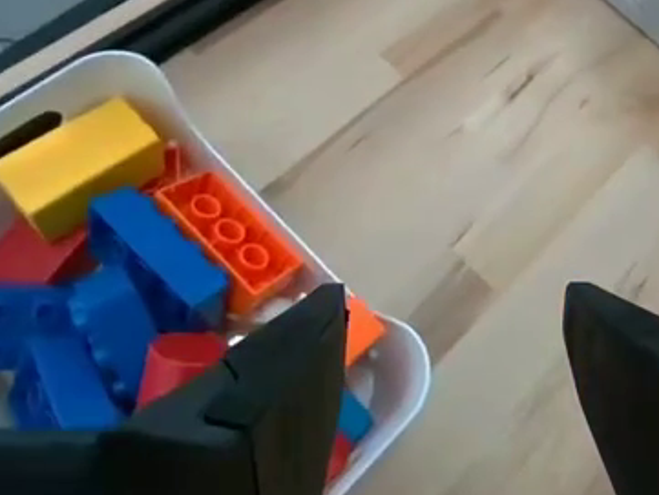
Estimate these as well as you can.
Question: The yellow block at (x=99, y=156) should sit in the middle of the final image. Adding canvas is not allowed, only trimming: which side, right or left?
Answer: right

Question: If the stubby orange block at (x=241, y=243) were stacked directly on top of the yellow block at (x=99, y=156), which way would the stubby orange block at (x=241, y=243) have to shift sideways in the image: left or right?
Answer: left

Question: Which direction, left or right, do you sweep the stubby orange block at (x=241, y=243) to get it farther from the gripper, as the camera sees it?
Answer: left

